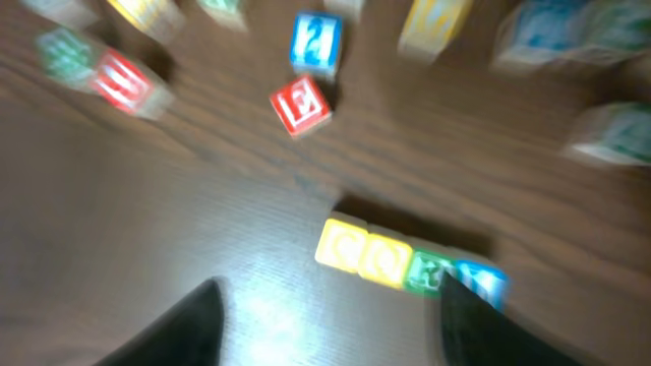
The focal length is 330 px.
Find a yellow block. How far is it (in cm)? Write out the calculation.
Pixel: (388, 252)
Opposite edges: (363, 253), (407, 267)
Span in pixels = √((407 − 363)² + (267 − 253)²) = 46 px
True span ≈ 3.0 cm
Depth = focal length × true span ÷ span in pixels = 330 × 3.0 ÷ 46 = 21.5 cm
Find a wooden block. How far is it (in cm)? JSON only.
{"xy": [437, 15], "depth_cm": 19.9}
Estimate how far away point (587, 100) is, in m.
0.222
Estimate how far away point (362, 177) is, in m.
0.243
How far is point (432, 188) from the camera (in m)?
0.238
